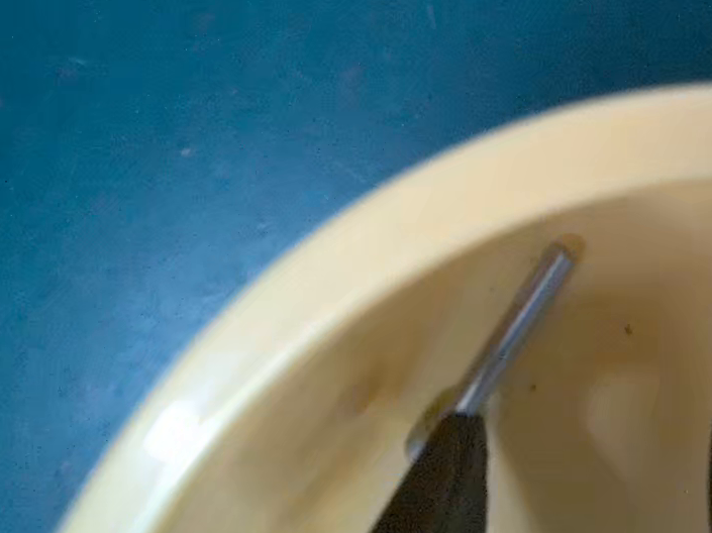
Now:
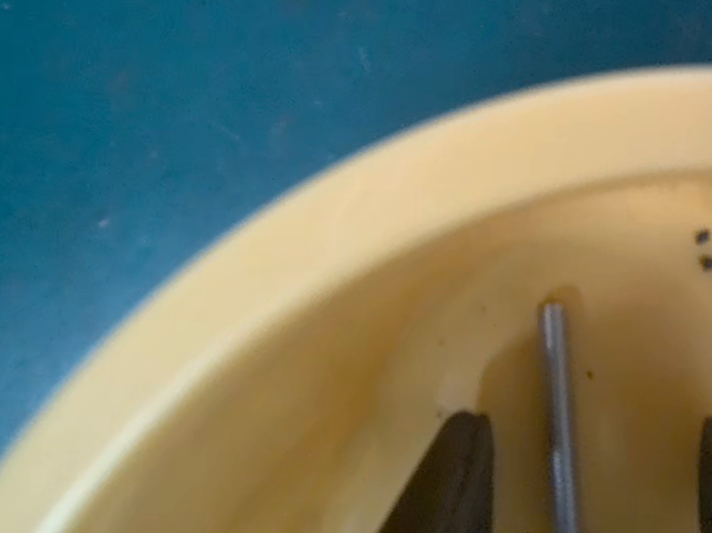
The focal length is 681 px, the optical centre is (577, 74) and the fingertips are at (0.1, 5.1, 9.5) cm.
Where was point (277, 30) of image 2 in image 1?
out of view
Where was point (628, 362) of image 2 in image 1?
[664, 326]
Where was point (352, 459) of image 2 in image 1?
[405, 382]
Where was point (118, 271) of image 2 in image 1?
[197, 196]
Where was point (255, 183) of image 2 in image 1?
[325, 126]
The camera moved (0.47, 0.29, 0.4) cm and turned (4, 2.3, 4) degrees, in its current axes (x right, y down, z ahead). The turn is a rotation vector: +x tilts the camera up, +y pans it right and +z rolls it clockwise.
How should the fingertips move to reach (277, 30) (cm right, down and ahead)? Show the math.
Same point in image 1: out of view, so can't triangulate
Estimated depth ≈ 10.6 cm
Right of the camera = (x − centre x) × depth / focal length = (277 − 577) × 10.6 / 681 = -4.7 cm
Down from the camera = (y − centre y) × depth / focal length = (30 − 74) × 10.6 / 681 = -0.7 cm
Offset = (right, down, depth) − fingertips = (-4.7, -0.7, 10.6) − (0.1, 5.1, 9.5) = (-4.8, -5.8, 1.1) cm
Would the fingertips close on that exact spot? no
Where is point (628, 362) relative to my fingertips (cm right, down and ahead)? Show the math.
Same point in image 1: (664, 326)
Lens distortion: small
Corrected for the turn = (664, 326) rotated by (-4, -2.3, -4) degrees = (658, 374)
Parallax in x = 658 − 628 = 30 px
Pixels from centre = 658 − 577 = 81 px
Depth = (focal length × move right − pixels from centre × move ahead) / parallax = (681 × 0.47 − 81 × 0.4) / 30 = (320.07 − 32.4) / 30 = 287.67 / 30 = 9.6 cm
Right of the camera ≈ 0.7 cm
Down from the camera ≈ 3.8 cm
Offset = (right, down, depth) − fingertips = (0.7, 3.8, 9.6) − (0.1, 5.1, 9.5) = (0.6, -1.3, 0.1) cm
Would the fingertips close on that exact spot? maybe
